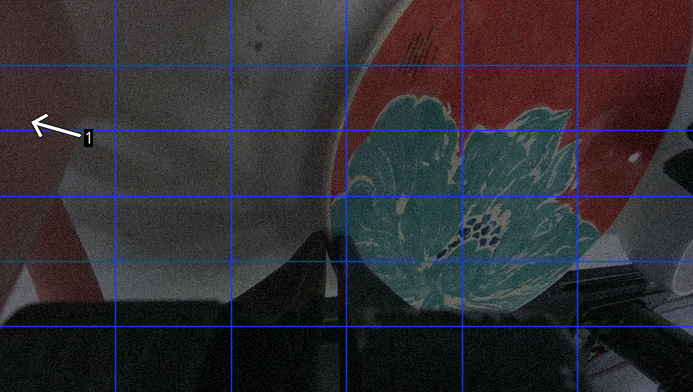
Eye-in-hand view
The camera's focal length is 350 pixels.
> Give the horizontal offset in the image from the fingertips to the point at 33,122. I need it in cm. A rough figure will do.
Something like 8 centimeters left.
